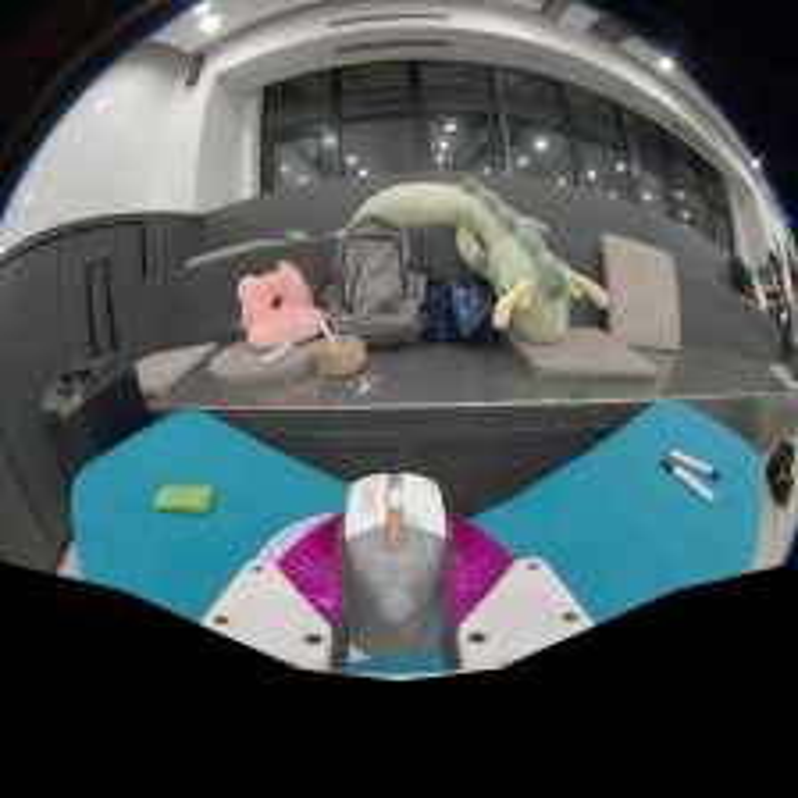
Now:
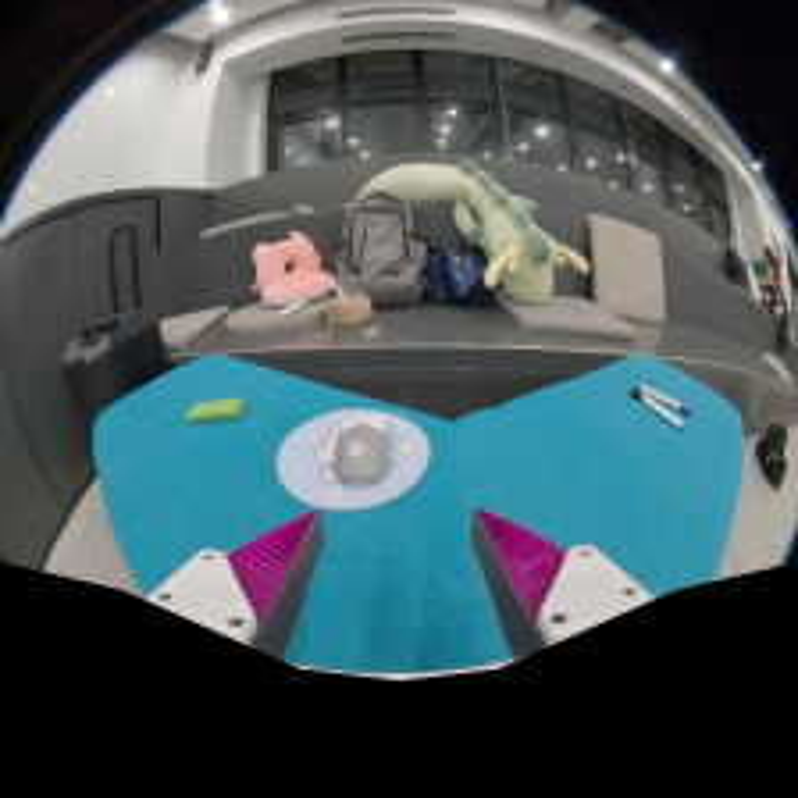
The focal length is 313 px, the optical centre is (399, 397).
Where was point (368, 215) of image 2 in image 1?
[361, 244]
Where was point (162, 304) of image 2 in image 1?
[148, 338]
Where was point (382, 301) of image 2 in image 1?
[379, 341]
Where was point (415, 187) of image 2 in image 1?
[412, 210]
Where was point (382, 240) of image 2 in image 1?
[377, 272]
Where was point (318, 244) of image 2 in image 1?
[308, 275]
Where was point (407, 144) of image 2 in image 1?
[405, 162]
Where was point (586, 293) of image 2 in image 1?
[600, 324]
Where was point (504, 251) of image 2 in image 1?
[514, 284]
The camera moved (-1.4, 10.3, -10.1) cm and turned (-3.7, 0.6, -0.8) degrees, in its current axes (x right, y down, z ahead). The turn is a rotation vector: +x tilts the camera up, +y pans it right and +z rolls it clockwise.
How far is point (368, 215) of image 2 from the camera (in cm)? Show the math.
In image 1: (361, 244)
Lens distortion: too large to triangulate
Estimated depth ≈ 99.2 cm
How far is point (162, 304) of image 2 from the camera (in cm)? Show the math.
In image 1: (148, 338)
Lens distortion: too large to triangulate
Estimated depth ≈ 122.5 cm
